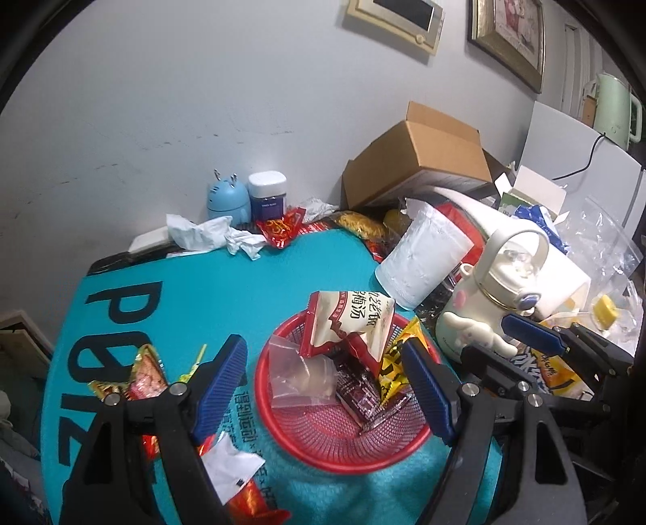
**Where along the depth axis is the point at (521, 367), counting from the camera?**
About 7 inches

**Along the viewing direction, how far away is the point at (255, 280)?**
About 15 inches

**how far is it the point at (255, 280) to the point at (483, 207)**
About 15 inches

**Judging from the image, how far is the point at (521, 367) from the point at (322, 432)?**
About 9 inches

**depth of the point at (300, 294)**
About 14 inches

